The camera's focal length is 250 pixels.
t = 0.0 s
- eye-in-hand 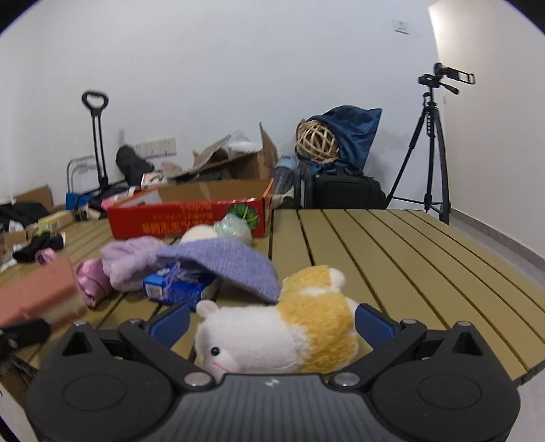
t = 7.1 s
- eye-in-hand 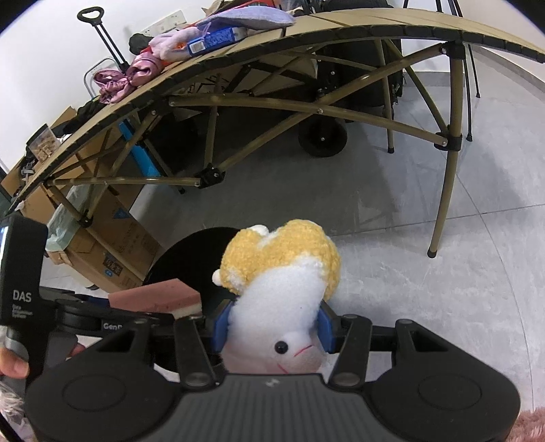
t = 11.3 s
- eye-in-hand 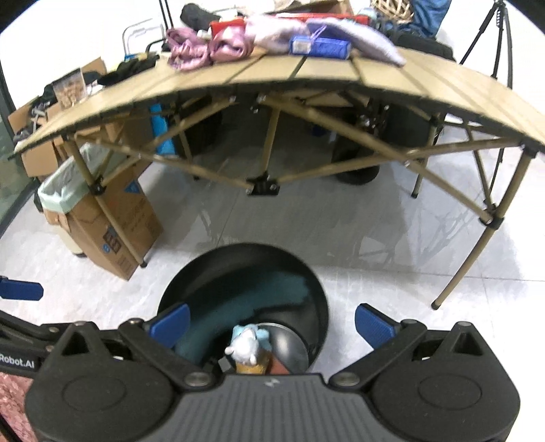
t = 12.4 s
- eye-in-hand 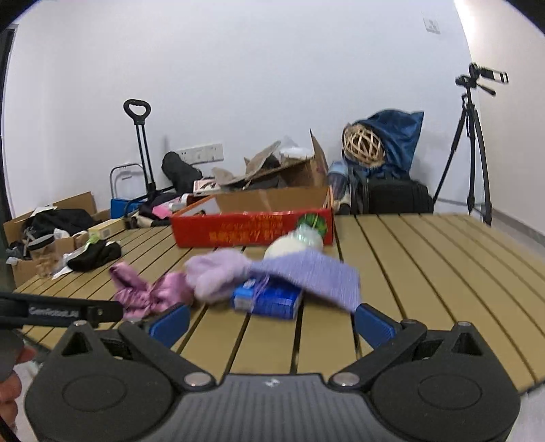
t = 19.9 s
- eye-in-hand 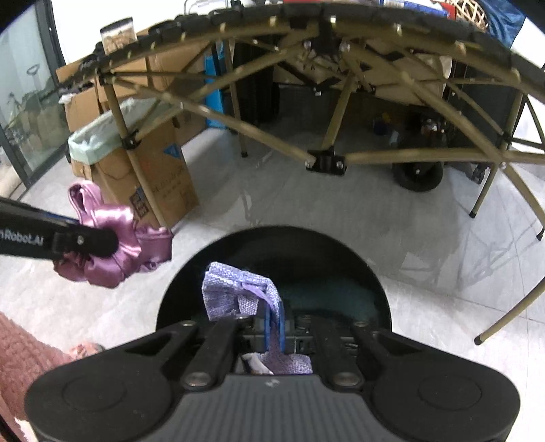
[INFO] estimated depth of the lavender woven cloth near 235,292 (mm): 141
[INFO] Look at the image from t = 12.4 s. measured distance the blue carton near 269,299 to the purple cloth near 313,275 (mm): 56
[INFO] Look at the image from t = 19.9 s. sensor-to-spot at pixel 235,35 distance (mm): 196
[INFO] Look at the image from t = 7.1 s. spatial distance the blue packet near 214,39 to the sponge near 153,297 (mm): 341
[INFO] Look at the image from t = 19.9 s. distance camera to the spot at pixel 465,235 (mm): 580
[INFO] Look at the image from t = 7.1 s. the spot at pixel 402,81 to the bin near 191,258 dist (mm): 972
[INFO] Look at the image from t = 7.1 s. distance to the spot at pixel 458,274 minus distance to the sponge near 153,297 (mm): 211
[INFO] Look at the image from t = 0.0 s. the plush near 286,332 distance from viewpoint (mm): 150
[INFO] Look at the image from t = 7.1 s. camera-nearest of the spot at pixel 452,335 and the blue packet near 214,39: blue packet near 214,39
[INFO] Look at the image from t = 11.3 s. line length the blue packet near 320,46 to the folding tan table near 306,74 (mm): 119
